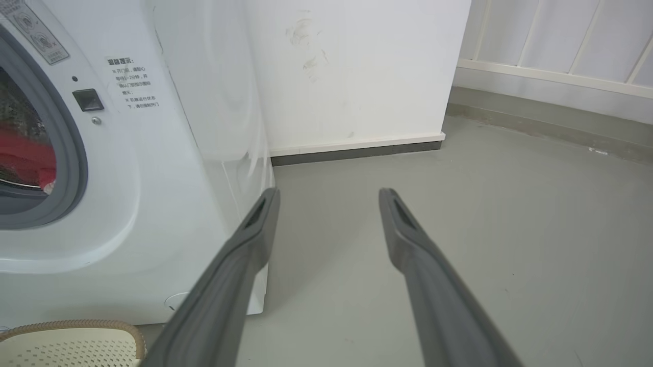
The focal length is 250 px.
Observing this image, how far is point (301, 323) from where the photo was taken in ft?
1.732

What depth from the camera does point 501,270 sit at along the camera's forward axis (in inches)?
23.22

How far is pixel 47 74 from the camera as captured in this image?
0.237 meters

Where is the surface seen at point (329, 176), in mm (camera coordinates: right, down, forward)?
(20, -14, 940)

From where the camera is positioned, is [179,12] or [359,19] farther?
[359,19]

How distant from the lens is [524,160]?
0.930 m

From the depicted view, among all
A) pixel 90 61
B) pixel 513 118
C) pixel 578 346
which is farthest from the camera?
pixel 513 118

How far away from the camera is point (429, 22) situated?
756mm

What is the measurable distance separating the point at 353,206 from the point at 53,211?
0.660 meters

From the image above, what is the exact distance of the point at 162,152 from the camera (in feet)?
0.910

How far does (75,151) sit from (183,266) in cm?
21.8

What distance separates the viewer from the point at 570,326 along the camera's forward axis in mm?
475

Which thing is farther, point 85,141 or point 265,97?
point 265,97

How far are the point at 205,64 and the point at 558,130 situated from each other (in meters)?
1.344

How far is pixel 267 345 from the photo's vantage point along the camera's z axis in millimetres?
497

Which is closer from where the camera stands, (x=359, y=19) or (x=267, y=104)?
(x=359, y=19)

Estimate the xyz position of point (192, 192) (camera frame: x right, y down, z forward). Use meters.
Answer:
(-0.165, 0.016, 0.314)

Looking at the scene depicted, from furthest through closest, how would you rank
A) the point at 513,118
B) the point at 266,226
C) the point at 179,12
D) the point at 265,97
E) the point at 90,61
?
the point at 513,118, the point at 265,97, the point at 179,12, the point at 90,61, the point at 266,226

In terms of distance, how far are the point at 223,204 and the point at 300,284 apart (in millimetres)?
342

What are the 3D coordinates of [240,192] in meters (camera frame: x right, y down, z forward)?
(-0.146, 0.022, 0.438)

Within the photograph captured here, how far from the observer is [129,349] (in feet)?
1.353

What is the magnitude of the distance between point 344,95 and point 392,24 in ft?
0.822

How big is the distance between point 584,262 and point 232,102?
88.1 cm
